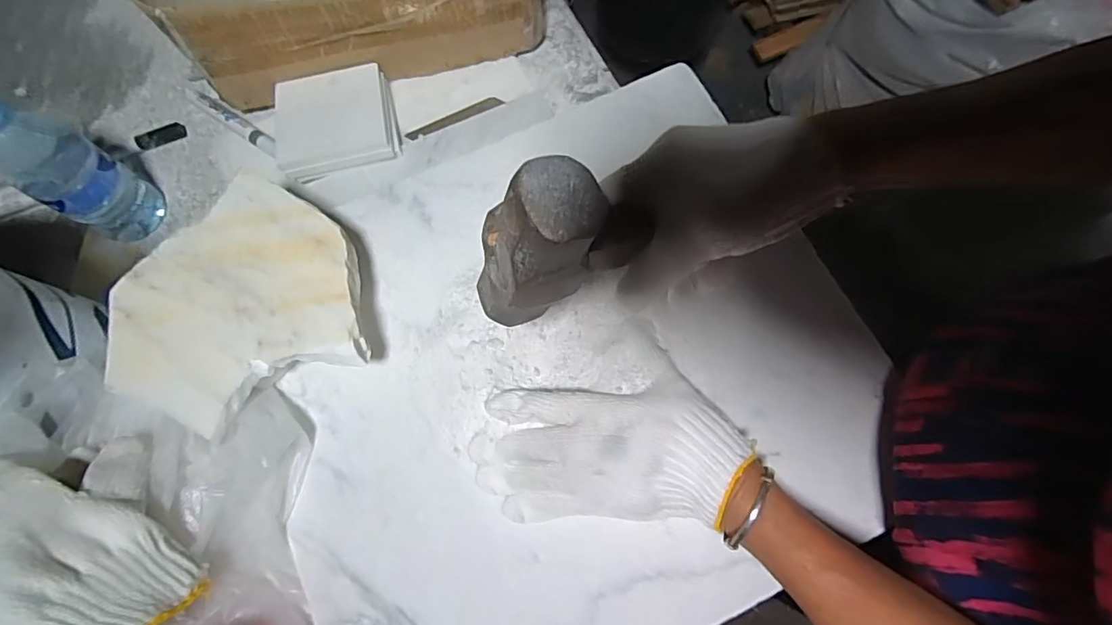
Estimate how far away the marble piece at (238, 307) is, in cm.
37.2
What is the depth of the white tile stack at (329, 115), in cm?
49.6
